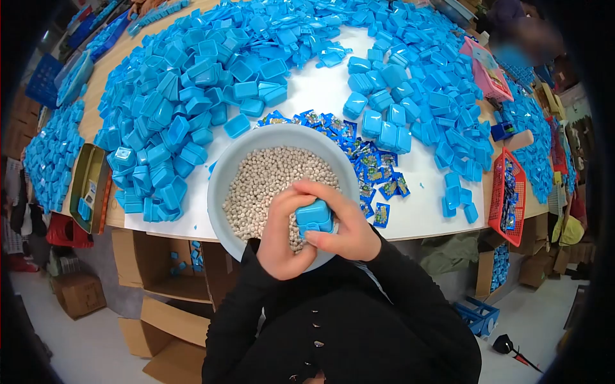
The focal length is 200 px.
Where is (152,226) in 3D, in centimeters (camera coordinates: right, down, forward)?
(-38.1, 8.2, 39.6)

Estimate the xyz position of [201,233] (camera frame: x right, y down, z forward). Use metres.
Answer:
(-0.226, 0.090, 0.400)

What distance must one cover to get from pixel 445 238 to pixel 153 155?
127.6 cm

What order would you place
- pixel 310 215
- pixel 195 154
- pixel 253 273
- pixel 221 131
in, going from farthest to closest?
pixel 221 131
pixel 195 154
pixel 253 273
pixel 310 215

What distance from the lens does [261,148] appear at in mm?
379

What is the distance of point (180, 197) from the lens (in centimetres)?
39.8

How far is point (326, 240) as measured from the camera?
216 millimetres

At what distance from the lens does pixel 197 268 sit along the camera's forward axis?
3.325 ft

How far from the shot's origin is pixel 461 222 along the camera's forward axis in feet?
1.376

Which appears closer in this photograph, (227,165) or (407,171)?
(227,165)

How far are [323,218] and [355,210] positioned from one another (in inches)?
1.90

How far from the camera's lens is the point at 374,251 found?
243 mm

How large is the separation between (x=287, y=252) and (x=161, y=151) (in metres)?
0.355

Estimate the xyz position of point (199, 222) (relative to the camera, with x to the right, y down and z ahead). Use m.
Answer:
(-0.232, 0.064, 0.406)

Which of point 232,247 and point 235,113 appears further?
point 235,113

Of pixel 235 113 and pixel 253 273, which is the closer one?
pixel 253 273

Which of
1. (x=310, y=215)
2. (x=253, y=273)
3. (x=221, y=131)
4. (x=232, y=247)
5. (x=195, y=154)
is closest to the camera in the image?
(x=310, y=215)

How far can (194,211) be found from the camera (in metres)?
0.410

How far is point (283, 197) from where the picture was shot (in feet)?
0.769

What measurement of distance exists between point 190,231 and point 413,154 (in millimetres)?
573

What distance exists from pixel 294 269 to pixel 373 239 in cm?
11.1

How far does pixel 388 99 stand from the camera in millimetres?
410

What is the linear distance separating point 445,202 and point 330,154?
33.5 cm
